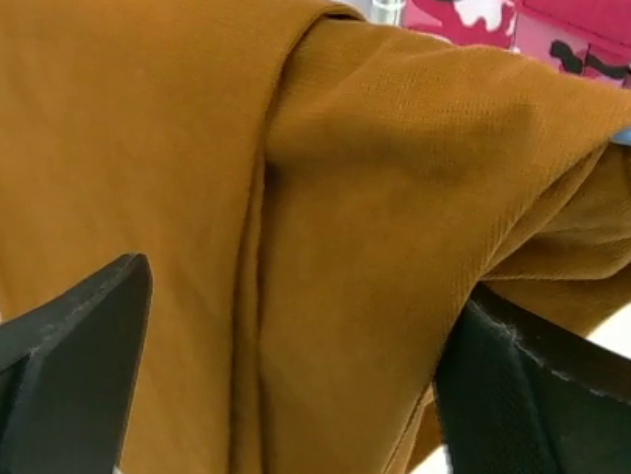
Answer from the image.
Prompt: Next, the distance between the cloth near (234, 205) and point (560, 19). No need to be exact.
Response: 423 mm

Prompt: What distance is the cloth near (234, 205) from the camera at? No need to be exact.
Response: 130 mm

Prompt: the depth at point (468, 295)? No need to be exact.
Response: 115 mm

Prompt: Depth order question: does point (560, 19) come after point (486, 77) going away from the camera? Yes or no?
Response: yes

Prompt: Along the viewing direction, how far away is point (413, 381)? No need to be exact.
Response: 123 mm

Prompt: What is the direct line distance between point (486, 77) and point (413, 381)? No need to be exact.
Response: 59 mm

